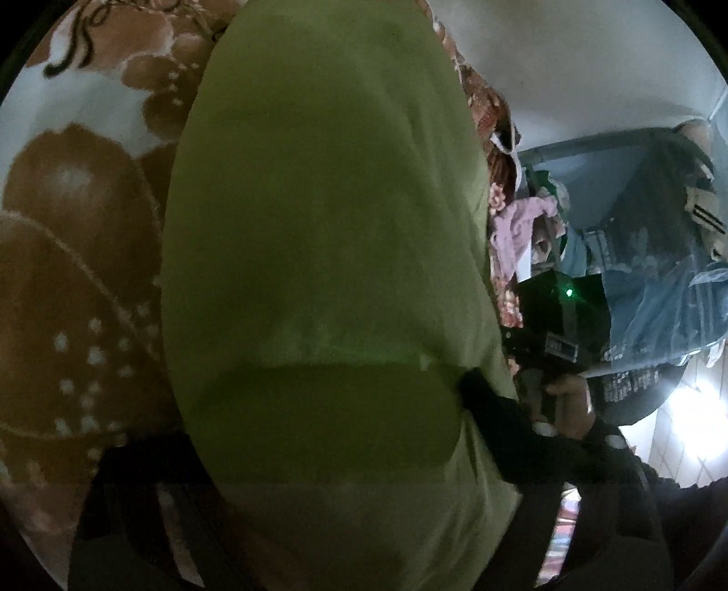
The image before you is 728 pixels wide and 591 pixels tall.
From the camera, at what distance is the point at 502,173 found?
710 mm

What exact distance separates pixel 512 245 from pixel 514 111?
0.436 m

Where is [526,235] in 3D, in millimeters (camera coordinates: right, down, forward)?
(497, -206, 770)

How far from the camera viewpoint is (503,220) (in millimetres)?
708

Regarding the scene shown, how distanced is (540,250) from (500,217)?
332 millimetres

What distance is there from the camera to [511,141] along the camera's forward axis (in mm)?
640

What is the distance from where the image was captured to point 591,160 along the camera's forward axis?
0.785 m

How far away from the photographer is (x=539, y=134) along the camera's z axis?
2.446ft

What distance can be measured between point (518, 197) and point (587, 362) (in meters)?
0.726

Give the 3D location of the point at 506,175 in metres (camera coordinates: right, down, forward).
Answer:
(0.423, -0.386, 0.724)

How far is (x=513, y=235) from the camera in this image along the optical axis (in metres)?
0.756

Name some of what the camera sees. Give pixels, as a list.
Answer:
- garment [328,272]

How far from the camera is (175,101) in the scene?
76mm

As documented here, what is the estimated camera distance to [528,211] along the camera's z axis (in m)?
0.752
